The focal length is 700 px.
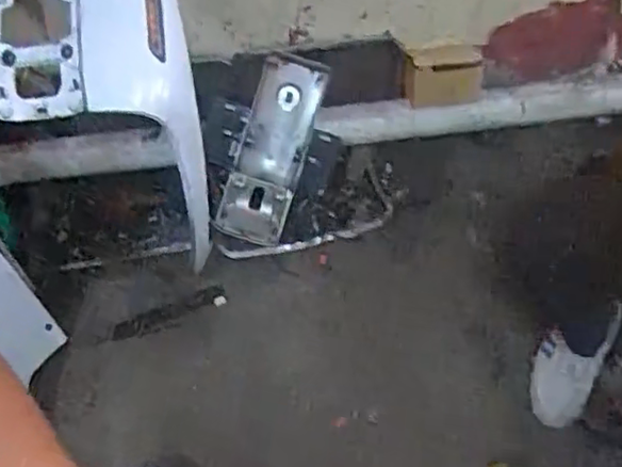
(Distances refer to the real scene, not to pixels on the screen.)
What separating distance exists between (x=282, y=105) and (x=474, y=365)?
0.635m

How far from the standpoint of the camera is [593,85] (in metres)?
1.489

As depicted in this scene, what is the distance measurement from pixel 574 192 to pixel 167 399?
35.71 inches

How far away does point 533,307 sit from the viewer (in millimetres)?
1338

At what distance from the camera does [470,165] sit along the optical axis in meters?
1.496

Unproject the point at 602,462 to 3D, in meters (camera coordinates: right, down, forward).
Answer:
(0.495, 0.389, 1.211)

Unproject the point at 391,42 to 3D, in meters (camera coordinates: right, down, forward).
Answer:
(0.162, -0.386, 1.422)

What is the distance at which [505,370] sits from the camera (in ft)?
4.355

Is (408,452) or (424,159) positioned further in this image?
(424,159)

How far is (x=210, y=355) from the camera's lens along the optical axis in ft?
4.649

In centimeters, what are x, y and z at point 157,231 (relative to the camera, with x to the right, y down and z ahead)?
(-32.6, -0.3, 147.3)

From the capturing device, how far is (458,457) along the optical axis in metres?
1.302

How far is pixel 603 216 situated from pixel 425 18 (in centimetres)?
51.2

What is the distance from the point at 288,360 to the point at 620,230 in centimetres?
67.3

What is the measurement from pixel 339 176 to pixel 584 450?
69.0 cm

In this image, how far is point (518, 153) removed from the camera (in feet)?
4.849

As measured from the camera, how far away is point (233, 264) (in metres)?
1.434

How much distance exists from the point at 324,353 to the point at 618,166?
2.195ft

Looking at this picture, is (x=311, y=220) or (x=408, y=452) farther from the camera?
(x=311, y=220)

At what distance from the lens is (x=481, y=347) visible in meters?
1.358
